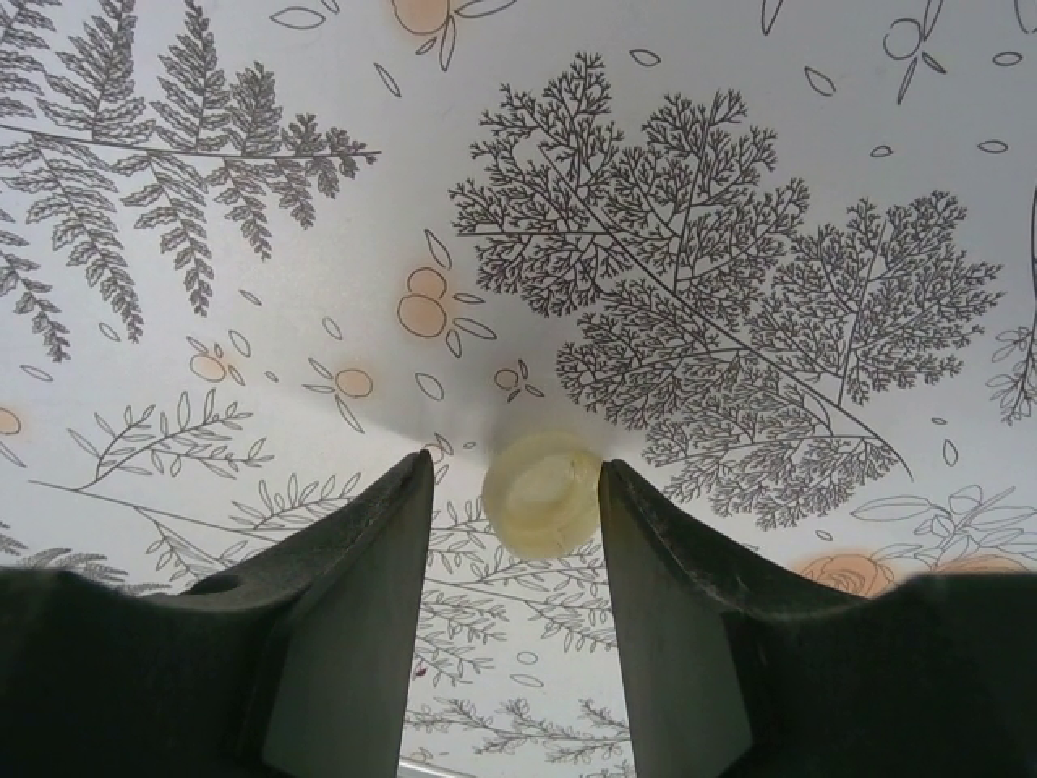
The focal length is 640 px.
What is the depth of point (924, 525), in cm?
17.2
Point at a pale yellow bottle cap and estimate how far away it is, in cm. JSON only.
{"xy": [541, 482], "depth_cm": 15.6}
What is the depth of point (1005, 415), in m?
0.154
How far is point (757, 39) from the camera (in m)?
0.114
